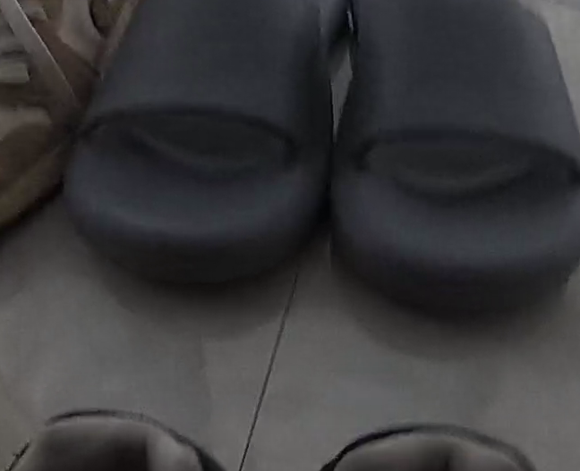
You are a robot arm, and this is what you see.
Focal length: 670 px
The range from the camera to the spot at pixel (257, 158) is 0.28 metres.
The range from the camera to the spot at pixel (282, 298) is 0.29 metres.
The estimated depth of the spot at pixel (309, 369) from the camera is 0.27 metres.
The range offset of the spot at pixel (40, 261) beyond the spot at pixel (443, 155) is 0.05 metres.
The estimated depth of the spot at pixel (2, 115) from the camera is 0.30 metres.
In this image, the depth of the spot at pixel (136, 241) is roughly 0.27 metres.
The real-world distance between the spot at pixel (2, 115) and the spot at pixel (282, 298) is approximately 0.16 metres.
